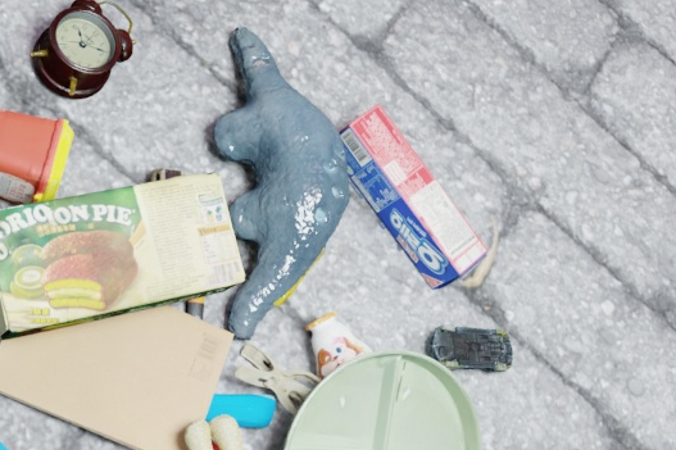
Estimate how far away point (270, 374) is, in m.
1.162
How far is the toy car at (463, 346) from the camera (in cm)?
128.6
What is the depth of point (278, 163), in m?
1.186
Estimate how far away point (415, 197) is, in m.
1.266
